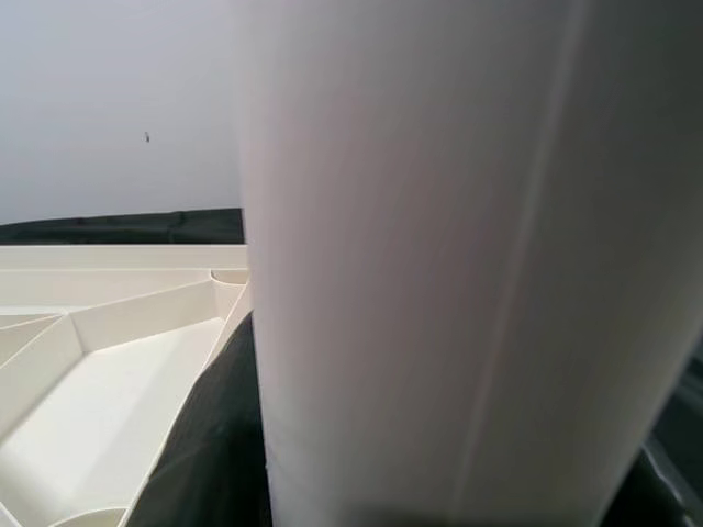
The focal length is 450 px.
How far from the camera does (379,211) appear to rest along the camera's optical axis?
0.05 m

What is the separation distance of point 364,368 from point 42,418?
29.0 cm

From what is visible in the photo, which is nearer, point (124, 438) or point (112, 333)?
point (124, 438)

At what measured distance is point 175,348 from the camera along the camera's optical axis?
31.7cm

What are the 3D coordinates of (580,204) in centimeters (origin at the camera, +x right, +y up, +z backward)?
(2.3, 0.5, -4.4)

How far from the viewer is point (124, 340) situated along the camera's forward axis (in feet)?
1.09

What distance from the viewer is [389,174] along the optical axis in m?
0.04

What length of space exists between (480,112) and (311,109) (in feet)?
0.06

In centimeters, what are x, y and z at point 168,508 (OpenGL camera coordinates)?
(-2.3, -3.1, -5.3)

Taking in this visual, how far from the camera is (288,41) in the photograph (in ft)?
0.15

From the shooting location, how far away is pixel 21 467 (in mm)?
226

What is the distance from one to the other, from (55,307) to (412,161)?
0.43 m

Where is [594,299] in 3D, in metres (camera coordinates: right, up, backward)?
(0.026, -0.005, -0.048)

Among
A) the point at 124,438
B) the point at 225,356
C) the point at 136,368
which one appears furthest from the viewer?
the point at 136,368

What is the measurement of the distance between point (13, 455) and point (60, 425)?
24 mm

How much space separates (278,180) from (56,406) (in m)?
0.30

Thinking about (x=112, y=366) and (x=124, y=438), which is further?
(x=112, y=366)

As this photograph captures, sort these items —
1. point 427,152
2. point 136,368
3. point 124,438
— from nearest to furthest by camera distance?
point 427,152 < point 124,438 < point 136,368

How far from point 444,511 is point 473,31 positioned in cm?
5.9

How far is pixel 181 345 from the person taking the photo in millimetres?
320

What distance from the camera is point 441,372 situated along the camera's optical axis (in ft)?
0.17

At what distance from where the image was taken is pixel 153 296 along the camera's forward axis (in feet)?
1.18

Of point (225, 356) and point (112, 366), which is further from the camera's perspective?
point (112, 366)
